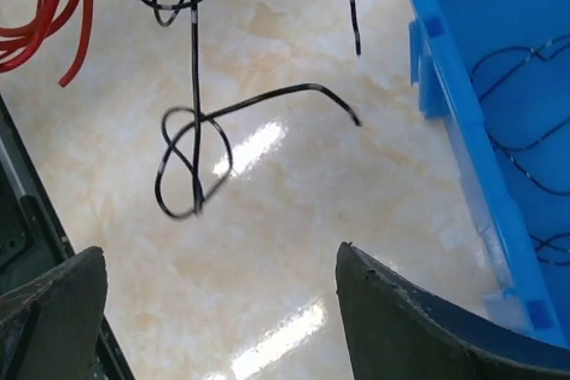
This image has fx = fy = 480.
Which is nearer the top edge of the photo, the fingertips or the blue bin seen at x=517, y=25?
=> the blue bin seen at x=517, y=25
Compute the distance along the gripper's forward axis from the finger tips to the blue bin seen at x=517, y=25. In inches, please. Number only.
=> 6.6
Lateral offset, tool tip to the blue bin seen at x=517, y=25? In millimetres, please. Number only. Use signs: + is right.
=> 168
